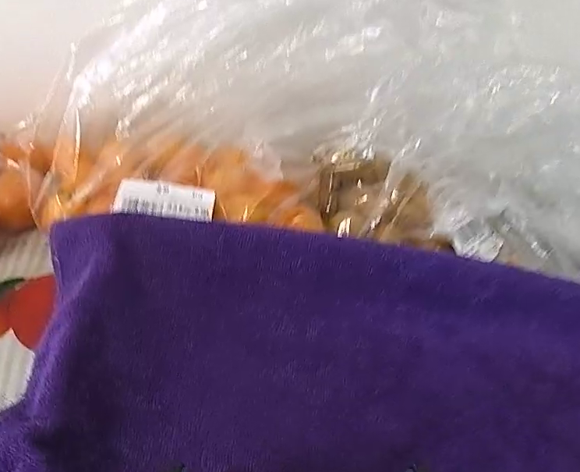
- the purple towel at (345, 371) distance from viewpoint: 0.213 m
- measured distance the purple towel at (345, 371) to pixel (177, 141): 0.159 m
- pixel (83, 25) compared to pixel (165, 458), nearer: Pixel (165, 458)
